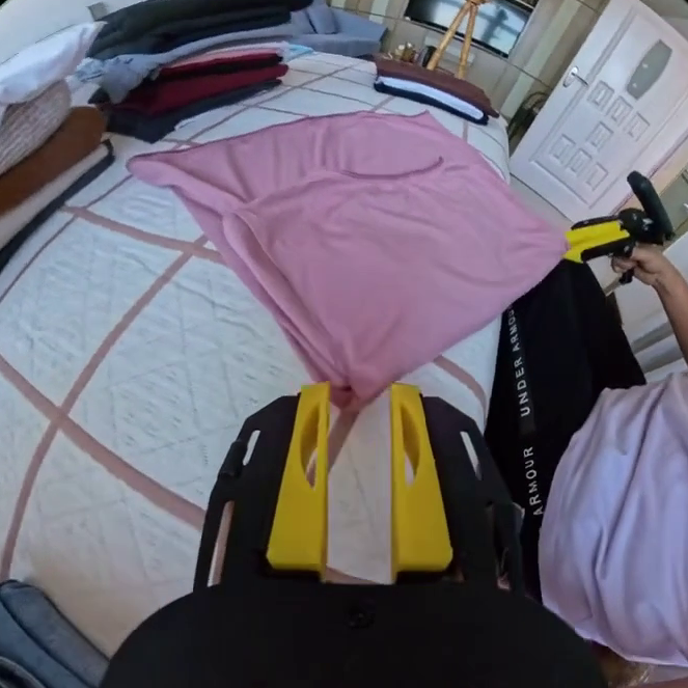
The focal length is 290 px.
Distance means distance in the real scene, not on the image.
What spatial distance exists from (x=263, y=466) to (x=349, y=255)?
0.687 feet

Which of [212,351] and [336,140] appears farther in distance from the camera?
[336,140]

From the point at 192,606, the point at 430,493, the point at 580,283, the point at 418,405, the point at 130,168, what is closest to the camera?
the point at 192,606

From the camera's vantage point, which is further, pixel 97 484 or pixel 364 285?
pixel 364 285

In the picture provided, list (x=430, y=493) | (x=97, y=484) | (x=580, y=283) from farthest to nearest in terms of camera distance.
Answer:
1. (x=580, y=283)
2. (x=97, y=484)
3. (x=430, y=493)

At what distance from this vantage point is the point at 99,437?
0.149 m

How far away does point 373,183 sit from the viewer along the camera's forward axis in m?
0.320

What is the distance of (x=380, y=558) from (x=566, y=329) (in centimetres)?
39.2

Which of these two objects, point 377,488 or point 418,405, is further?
point 377,488

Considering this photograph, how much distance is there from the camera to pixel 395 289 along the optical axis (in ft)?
0.810

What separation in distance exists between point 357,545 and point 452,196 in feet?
1.316

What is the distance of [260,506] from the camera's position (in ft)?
0.221

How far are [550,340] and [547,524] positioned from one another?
0.780 ft

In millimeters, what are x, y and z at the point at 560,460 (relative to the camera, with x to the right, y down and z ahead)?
(247, 121, 255)

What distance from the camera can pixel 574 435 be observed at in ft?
0.862

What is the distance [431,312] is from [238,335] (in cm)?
15.7

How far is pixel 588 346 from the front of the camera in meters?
0.345

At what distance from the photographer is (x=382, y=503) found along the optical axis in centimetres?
16.3

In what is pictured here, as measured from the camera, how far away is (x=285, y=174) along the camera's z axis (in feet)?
0.993

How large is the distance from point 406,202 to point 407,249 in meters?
0.083

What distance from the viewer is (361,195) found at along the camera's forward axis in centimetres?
30.2

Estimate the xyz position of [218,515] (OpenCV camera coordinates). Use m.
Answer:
(-0.034, 0.045, 0.064)

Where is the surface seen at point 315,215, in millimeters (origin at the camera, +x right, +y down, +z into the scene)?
(-27, -125, 270)
